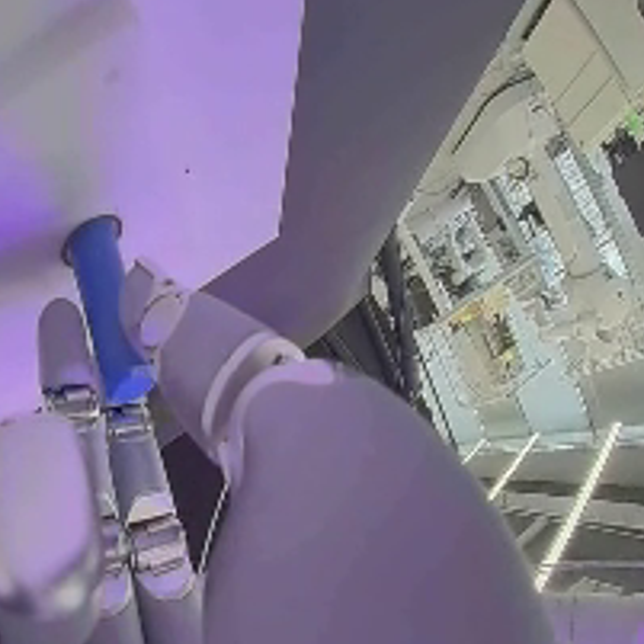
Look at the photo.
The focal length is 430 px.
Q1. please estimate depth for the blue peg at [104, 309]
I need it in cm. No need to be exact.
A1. 11 centimetres

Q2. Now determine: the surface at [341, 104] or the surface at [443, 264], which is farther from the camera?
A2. The surface at [443, 264]

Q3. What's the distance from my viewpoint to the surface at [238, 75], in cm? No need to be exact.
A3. 13 centimetres

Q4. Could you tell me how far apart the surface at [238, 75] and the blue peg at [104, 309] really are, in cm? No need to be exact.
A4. 7 centimetres

